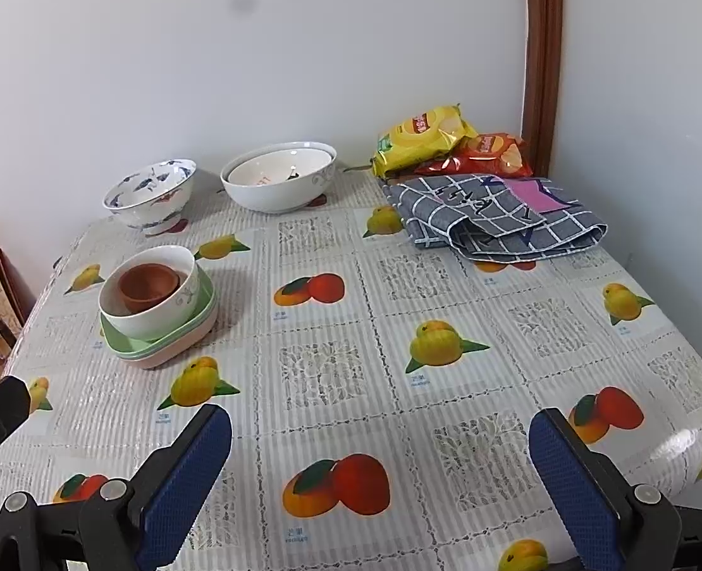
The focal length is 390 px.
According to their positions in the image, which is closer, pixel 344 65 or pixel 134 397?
pixel 134 397

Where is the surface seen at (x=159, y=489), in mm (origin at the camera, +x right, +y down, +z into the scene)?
(-44, 44, 71)

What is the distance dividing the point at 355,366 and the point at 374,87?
1.795 feet

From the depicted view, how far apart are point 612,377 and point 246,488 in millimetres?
353

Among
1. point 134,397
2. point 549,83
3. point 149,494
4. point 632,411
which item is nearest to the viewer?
point 149,494

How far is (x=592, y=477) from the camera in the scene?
0.07 m

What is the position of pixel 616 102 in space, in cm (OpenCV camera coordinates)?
(44.1, -32.1, 49.6)

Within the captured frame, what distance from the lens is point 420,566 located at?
21.7cm

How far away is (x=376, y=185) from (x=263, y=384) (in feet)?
1.40

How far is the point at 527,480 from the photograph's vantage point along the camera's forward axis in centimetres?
25.6

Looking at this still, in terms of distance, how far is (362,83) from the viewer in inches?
26.06

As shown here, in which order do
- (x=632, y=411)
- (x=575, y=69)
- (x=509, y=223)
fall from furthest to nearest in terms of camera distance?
(x=575, y=69)
(x=509, y=223)
(x=632, y=411)

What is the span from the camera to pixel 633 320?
36.4 centimetres

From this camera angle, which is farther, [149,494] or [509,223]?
[509,223]

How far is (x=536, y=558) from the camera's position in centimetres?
21.0

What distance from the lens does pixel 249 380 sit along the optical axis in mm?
362

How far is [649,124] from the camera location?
1.433 feet

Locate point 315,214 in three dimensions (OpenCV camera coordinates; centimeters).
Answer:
(-5.5, -10.8, 58.3)

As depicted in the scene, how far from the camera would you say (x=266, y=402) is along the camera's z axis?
1.111ft

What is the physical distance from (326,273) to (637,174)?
0.53 m

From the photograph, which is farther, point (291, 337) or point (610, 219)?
point (610, 219)

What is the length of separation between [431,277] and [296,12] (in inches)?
20.66

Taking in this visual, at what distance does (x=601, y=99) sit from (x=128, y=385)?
32.61 inches
